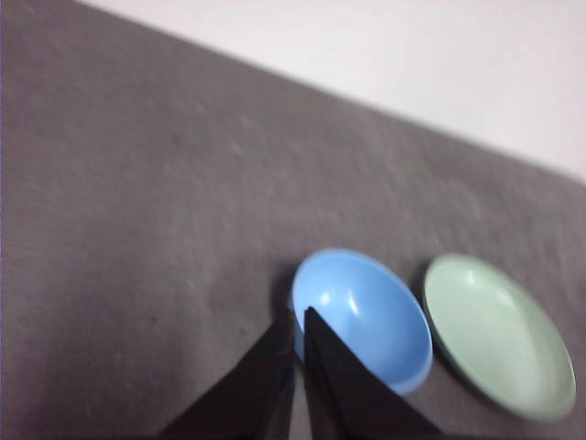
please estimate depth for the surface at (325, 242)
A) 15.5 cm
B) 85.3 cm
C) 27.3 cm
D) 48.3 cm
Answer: D
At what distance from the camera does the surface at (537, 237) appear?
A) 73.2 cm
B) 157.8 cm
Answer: A
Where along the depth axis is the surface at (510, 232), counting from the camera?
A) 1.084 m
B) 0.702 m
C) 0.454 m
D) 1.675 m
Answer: B
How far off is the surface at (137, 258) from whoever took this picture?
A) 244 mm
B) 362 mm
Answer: B
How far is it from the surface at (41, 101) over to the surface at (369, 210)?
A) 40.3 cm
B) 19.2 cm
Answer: A
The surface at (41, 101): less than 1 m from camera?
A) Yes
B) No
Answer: A
